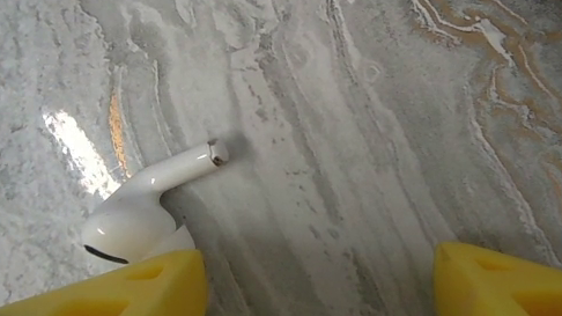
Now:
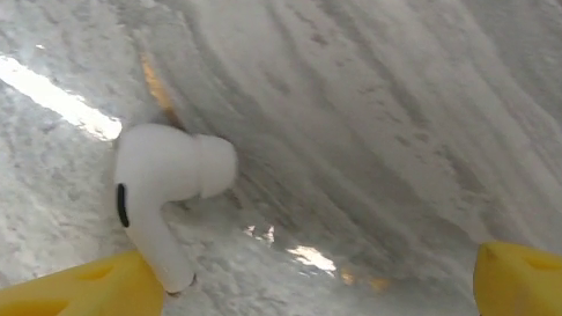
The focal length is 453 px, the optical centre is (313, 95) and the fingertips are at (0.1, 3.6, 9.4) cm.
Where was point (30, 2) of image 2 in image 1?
[47, 24]
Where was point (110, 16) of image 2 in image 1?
[101, 50]
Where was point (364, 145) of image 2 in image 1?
[277, 224]
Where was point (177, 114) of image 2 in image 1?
[123, 146]
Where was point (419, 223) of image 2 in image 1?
out of view
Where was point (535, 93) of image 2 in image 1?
[453, 221]
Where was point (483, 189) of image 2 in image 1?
[384, 308]
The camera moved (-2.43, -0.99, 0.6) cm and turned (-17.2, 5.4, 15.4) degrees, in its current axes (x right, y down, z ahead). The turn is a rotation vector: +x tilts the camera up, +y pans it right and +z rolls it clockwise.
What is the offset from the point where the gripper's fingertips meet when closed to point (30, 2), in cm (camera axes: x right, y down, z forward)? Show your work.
Same point in image 1: (47, 24)
Lens distortion: small
With the camera's turn undone = (47, 24) rotated by (17.2, -5.4, -15.4) degrees = (-68, -41)
Parallax in x = -68 − 30 = -98 px
Pixels from centre = -68 − 313 = -381 px
Depth = (focal length × move right − pixels from centre × move ahead) ÷ parallax = (453 × (-2.43) − (-381) × 0.6) ÷ (-98) = (-1100.79 − (-228.6)) ÷ (-98) = -872.19 ÷ (-98) = 8.9 cm
Right of the camera = (x − centre x) × depth ÷ focal length = (30 − 313) × 8.9 ÷ 453 = -5.6 cm
Down from the camera = (y − centre y) × depth ÷ focal length = (2 − 95) × 8.9 ÷ 453 = -1.8 cm
Offset = (right, down, depth) − fingertips = (-5.6, -1.8, 8.9) − (0.1, 3.6, 9.4) = (-5.7, -5.4, -0.5) cm
Between the fingers? no
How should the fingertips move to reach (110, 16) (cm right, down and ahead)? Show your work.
Same point in image 1: (101, 50)
Lens distortion: small
With the camera's turn undone = (101, 50) rotated by (17.2, -5.4, -15.4) degrees = (7, -27)
Parallax in x = 7 − 110 = -103 px
Pixels from centre = 7 − 313 = -306 px
Depth = (focal length × move right − pixels from centre × move ahead) ÷ parallax = (453 × (-2.43) − (-306) × 0.6) ÷ (-103) = (-1100.79 − (-183.6)) ÷ (-103) = -917.19 ÷ (-103) = 8.9 cm
Right of the camera = (x − centre x) × depth ÷ focal length = (110 − 313) × 8.9 ÷ 453 = -4.0 cm
Down from the camera = (y − centre y) × depth ÷ focal length = (16 − 95) × 8.9 ÷ 453 = -1.6 cm
Offset = (right, down, depth) − fingertips = (-4.0, -1.6, 8.9) − (0.1, 3.6, 9.4) = (-4.1, -5.2, -0.5) cm
Between the fingers? no
